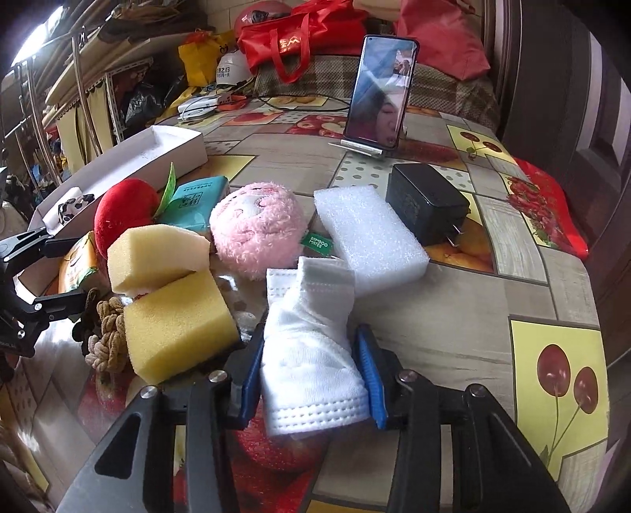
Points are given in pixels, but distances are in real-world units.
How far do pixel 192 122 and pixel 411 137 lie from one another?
1.627 feet

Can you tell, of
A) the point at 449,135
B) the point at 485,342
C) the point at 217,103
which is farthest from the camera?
the point at 217,103

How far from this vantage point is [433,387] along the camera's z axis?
67 mm

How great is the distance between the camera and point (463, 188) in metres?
0.223

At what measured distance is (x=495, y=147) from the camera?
1.002 feet

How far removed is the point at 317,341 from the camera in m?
0.090

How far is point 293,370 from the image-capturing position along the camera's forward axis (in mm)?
81

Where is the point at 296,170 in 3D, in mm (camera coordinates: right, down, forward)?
(-17, -103, 245)

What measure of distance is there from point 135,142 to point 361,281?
1.634 ft

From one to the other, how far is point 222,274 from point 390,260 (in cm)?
10.7

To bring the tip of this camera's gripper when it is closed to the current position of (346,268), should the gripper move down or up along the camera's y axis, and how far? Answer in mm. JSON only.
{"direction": "up", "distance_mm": 36}

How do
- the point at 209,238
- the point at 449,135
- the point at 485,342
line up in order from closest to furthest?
the point at 485,342 → the point at 209,238 → the point at 449,135

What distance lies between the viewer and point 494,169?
0.254m

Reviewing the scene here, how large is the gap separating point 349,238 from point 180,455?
0.513 feet

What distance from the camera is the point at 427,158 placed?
26.9 centimetres

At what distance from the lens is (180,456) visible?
0.080 metres

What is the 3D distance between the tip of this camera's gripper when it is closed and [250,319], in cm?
3.8

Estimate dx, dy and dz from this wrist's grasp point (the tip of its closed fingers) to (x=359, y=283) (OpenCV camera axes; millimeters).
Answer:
(25, -28, 3)

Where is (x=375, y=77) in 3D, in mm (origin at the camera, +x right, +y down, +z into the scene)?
(77, -231, 222)

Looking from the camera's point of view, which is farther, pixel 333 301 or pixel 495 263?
pixel 495 263

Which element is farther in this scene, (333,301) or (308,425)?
(333,301)

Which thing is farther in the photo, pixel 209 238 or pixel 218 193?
pixel 218 193

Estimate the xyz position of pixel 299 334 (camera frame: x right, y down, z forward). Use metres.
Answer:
(-0.005, 0.026, 0.092)

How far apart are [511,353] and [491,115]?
2.128 ft

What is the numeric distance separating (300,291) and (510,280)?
0.162m

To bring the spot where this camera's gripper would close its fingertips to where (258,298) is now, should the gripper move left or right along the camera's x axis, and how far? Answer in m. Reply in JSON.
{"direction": "left", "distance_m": 0.034}

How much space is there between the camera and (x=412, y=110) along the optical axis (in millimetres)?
408
